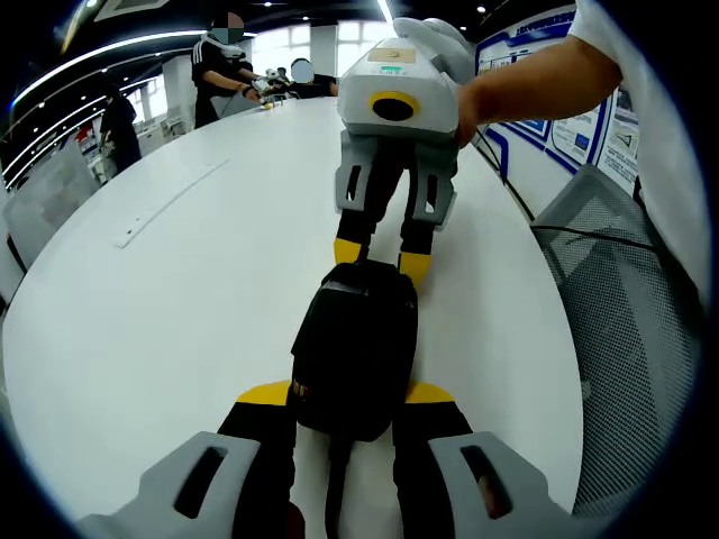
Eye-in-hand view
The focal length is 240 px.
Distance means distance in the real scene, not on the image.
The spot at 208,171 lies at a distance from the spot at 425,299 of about 47cm.
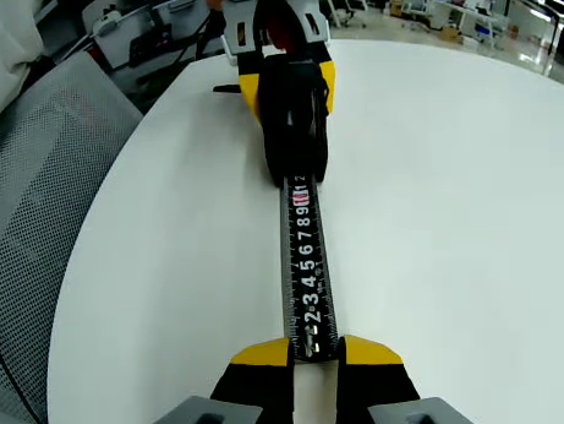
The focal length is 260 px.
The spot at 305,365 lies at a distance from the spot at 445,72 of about 47cm.
